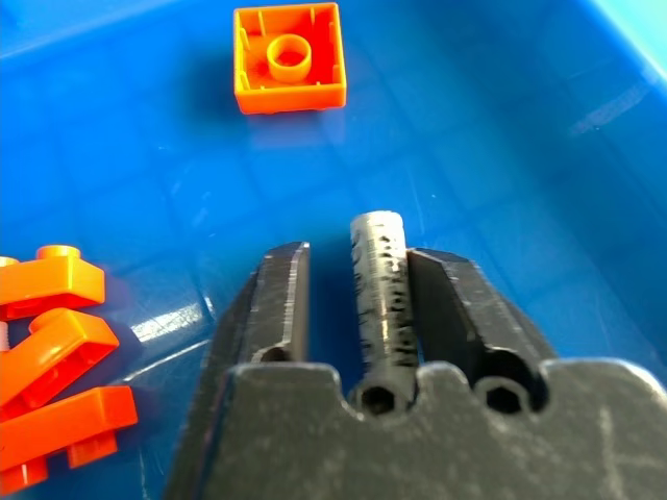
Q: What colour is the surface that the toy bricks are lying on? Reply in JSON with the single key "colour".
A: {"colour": "blue"}
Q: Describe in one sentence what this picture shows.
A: A dark, worn gripper reaches into a blue container with a silvery cylinder with dark markings between its jaws, while several orange toy bricks lie at the left and one more lies upside down at the top.
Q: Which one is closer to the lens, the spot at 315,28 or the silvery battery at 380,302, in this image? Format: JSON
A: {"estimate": "silvery battery at 380,302"}
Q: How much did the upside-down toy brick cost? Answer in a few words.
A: Can't tell from the photo.
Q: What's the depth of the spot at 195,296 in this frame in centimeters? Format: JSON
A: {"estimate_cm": 10.9}
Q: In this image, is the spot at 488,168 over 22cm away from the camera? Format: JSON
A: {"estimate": false}
